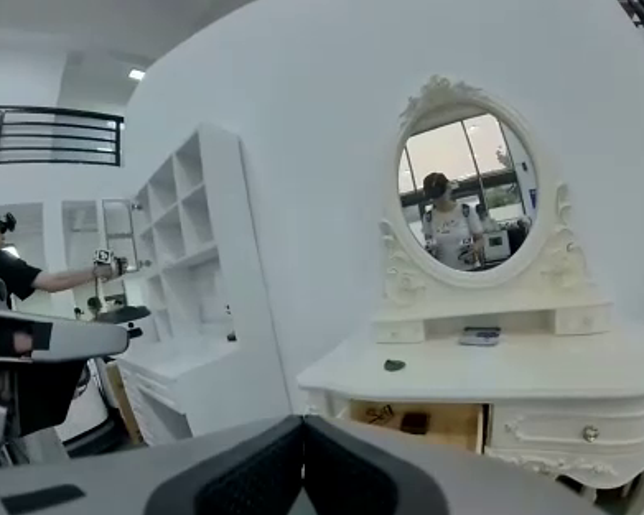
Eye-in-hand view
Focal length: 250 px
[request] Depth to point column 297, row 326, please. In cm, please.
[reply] 120.8 cm.
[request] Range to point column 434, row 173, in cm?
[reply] 84.0 cm.
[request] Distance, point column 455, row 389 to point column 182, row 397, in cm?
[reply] 93.6 cm.
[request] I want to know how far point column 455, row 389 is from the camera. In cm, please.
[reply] 43.6 cm.
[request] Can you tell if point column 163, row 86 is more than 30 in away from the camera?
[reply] Yes.
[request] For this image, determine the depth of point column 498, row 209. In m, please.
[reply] 0.741 m.
